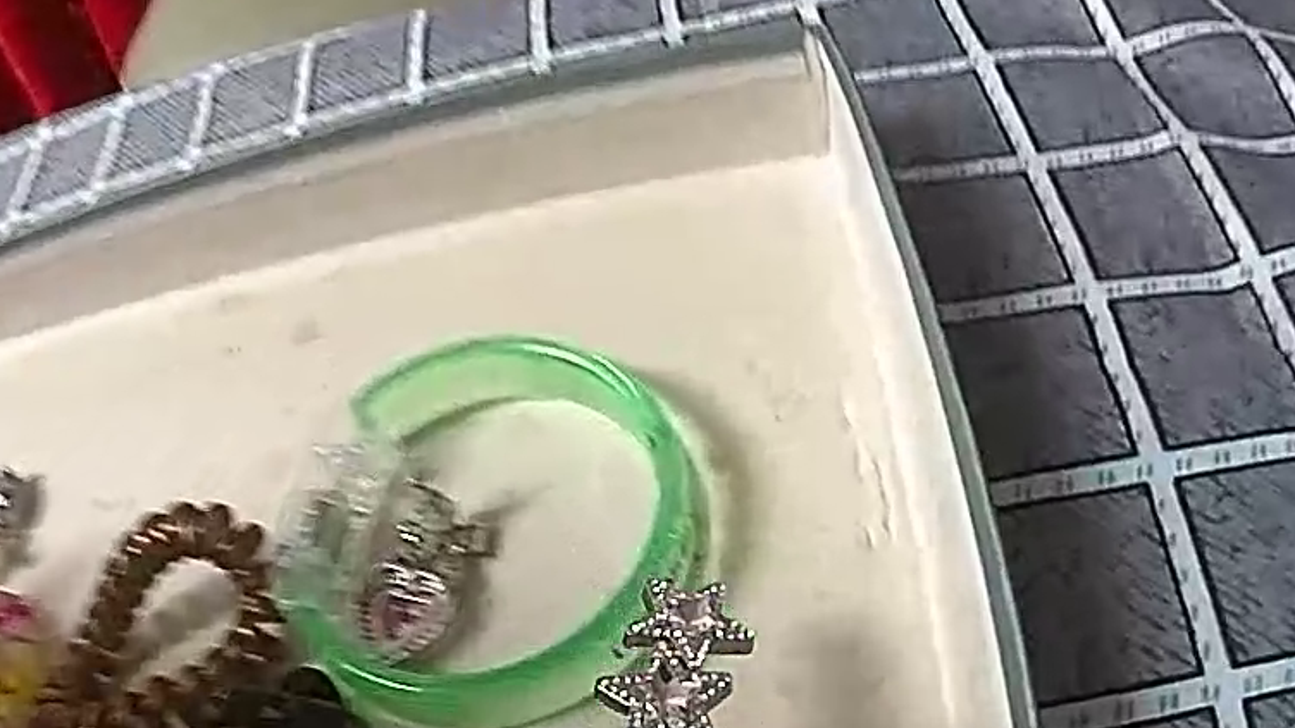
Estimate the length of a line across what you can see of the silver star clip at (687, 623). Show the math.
True size ~ 1.5 cm
Endpoints: (637, 620), (745, 627)
Size in pixels = sqrt((745 - 637)**2 + (627 - 620)**2) = 108 px
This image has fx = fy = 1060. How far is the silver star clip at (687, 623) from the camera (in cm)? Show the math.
Depth = focal length * true size / size in pixels = 1060 * 1.5 / 108 = 14.7 cm
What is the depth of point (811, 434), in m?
0.191
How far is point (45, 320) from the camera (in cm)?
26.3
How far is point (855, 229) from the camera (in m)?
0.212
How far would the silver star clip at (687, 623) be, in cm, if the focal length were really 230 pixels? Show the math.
Depth = focal length * true size / size in pixels = 230 * 1.5 / 108 = 3.2 cm
